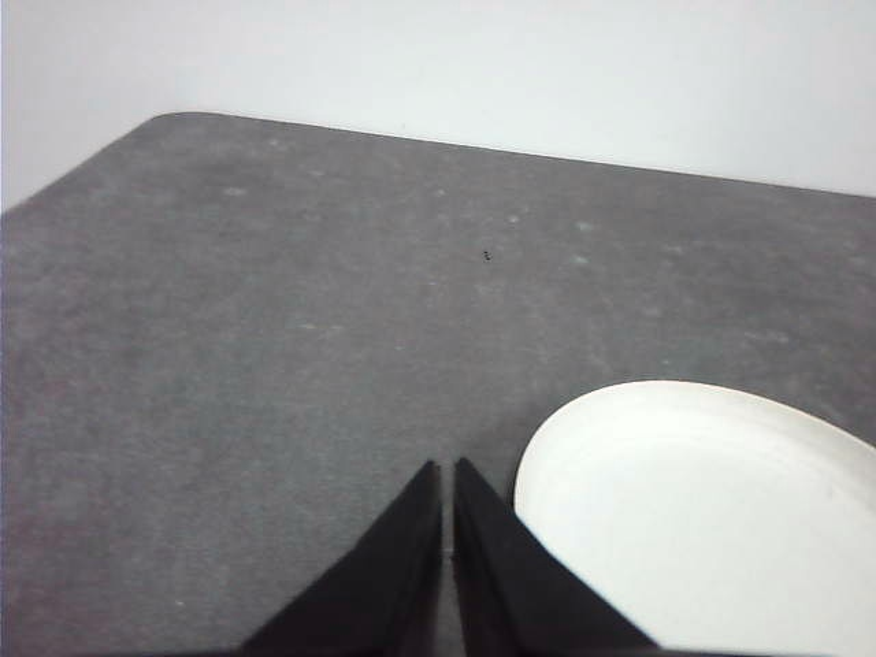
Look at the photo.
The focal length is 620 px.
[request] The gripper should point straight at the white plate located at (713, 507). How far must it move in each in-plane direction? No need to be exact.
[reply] right: 5 inches; down: 4 inches
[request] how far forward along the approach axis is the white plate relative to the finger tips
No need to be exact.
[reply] ~6 inches
